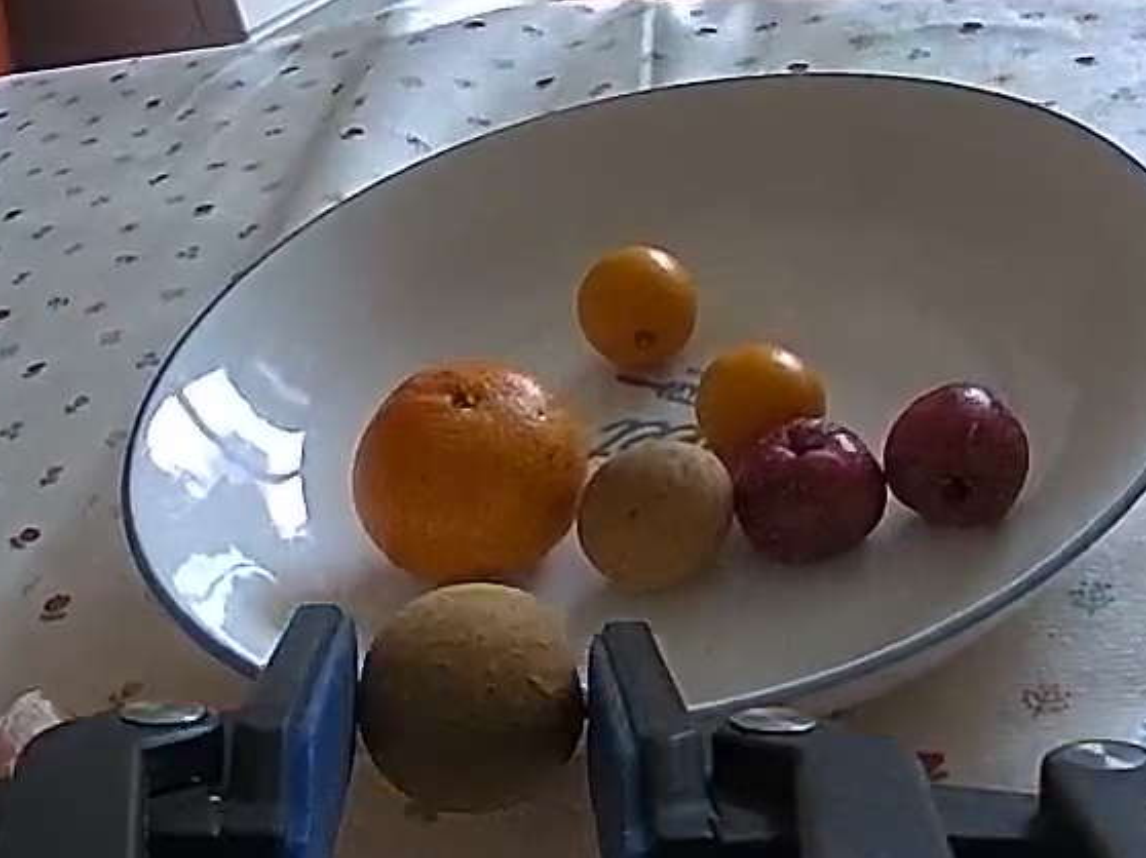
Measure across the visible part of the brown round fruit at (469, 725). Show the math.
Physical size ≈ 2.0 cm
Endpoints: (463, 586), (473, 813)
Size in pixels = √((473 − 463)² + (813 − 586)²) = 227 px
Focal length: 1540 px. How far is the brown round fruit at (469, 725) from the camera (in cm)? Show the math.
Depth = focal length × physical size / size in pixels = 1540 × 2.0 / 227 = 13.6 cm
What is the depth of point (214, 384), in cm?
31.7
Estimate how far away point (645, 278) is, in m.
0.319
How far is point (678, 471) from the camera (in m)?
0.259
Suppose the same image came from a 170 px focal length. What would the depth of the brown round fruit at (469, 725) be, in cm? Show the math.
Depth = focal length × physical size / size in pixels = 170 × 2.0 / 227 = 1.5 cm
